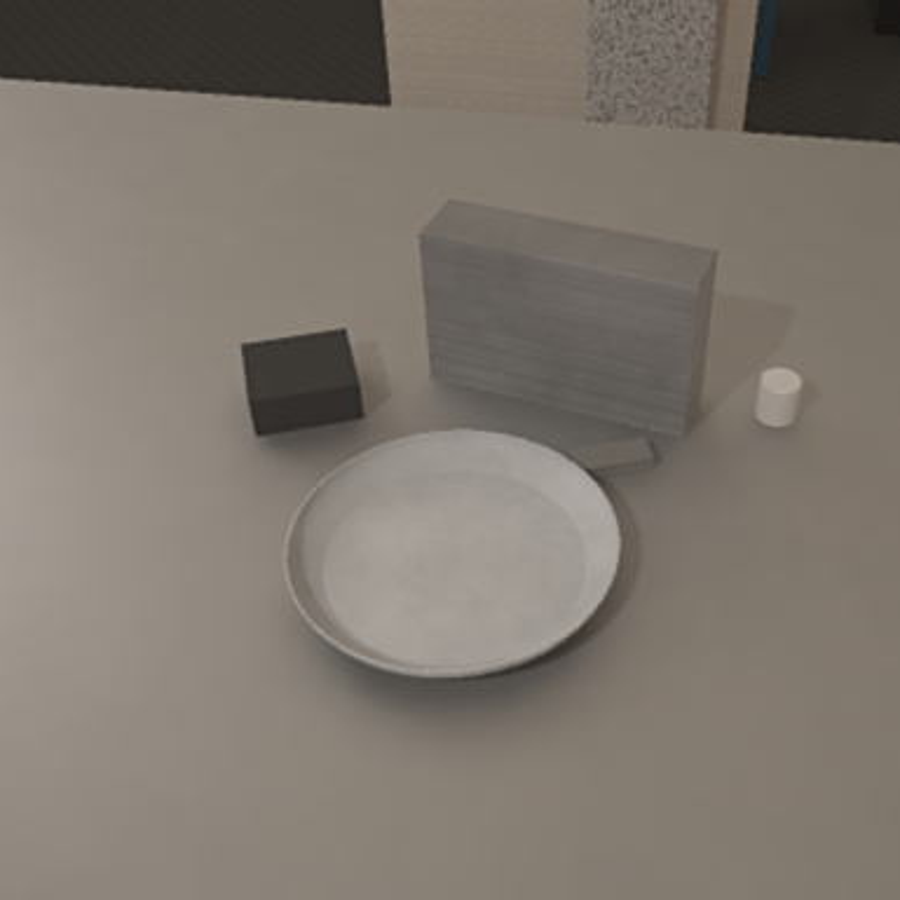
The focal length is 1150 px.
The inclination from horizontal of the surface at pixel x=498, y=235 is 1 deg.
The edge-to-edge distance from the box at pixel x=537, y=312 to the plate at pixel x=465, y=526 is 5.9 centimetres.
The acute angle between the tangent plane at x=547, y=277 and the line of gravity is 0 deg.
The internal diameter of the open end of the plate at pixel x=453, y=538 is 17.8 centimetres.
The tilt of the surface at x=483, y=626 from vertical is 90 deg.
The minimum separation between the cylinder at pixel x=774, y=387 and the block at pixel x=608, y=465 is 8.0 centimetres.
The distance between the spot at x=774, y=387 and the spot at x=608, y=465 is 11.8 centimetres.
